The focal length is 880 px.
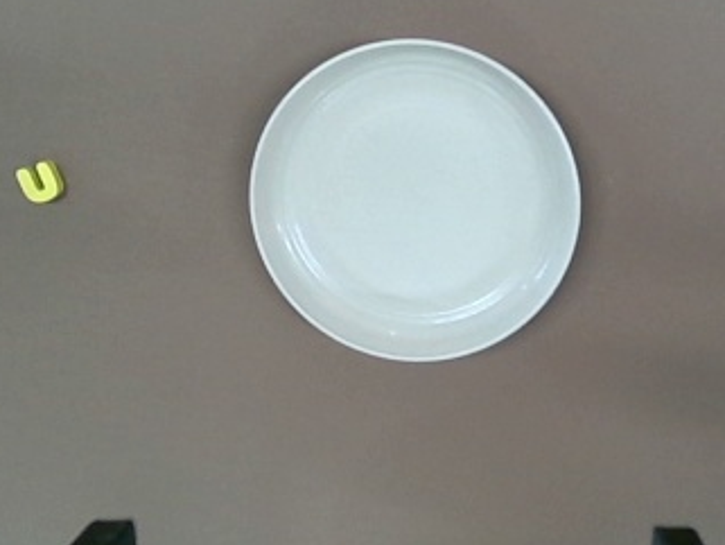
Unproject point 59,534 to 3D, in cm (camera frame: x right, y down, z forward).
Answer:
(-21.9, 19.1, 67.7)

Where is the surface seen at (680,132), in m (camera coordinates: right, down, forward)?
(0.192, -0.084, 0.506)

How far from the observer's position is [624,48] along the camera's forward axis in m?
0.50

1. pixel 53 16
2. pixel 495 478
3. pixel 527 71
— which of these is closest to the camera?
pixel 527 71

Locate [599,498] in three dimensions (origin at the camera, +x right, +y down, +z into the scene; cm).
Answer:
(16.4, 15.5, 59.5)

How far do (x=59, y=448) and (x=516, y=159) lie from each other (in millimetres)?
384

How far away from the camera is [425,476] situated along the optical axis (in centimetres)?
61.2

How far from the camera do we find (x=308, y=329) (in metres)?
0.59

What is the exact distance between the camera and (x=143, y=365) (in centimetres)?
61.8

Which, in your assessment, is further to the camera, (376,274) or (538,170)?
(376,274)

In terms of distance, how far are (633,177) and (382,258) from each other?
16.5cm

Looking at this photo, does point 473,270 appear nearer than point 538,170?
No

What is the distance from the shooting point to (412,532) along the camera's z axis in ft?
2.06

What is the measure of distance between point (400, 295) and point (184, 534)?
251 millimetres

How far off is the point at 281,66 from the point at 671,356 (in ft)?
1.01

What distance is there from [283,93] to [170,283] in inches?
5.91

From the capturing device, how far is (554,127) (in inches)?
19.59

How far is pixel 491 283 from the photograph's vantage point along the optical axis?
0.55m

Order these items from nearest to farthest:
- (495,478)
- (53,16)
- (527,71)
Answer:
1. (527,71)
2. (53,16)
3. (495,478)

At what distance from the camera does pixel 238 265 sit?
58.2 cm

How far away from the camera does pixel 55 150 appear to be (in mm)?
576

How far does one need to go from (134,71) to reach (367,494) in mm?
322

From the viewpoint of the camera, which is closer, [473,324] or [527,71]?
[527,71]
